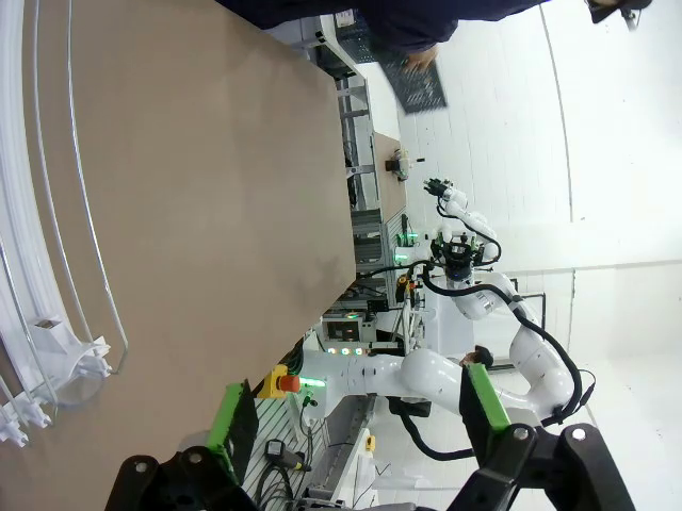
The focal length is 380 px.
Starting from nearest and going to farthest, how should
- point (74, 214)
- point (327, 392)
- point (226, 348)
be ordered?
point (74, 214)
point (226, 348)
point (327, 392)

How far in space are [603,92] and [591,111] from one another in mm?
325

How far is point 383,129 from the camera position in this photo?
115.74 inches

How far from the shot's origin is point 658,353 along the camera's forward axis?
3877 mm

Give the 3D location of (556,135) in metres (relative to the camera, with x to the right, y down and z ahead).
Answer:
(2.448, -1.650, 3.891)

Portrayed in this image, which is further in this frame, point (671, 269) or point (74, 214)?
point (671, 269)

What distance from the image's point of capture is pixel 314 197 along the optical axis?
2.777ft

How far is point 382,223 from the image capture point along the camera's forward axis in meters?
2.64

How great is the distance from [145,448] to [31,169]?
28.8 cm

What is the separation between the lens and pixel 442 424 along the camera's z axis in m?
3.66

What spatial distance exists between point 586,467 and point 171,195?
44.1 centimetres

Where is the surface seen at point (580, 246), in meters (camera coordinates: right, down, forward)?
(2.764, -0.348, 4.041)

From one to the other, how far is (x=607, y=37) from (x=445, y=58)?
7.187 ft

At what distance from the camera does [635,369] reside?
12.324ft

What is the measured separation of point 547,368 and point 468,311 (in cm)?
33.1

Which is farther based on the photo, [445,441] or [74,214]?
[445,441]

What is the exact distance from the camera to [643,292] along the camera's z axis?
3.85 metres

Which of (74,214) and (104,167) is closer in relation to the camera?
(74,214)

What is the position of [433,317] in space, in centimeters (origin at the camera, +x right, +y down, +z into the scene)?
(60.0, 30.2, 269.4)

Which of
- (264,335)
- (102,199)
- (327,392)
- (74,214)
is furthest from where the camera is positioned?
(327,392)

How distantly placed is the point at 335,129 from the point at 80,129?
0.81 meters

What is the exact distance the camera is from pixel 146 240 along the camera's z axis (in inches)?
14.30

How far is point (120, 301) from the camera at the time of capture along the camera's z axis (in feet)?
1.07
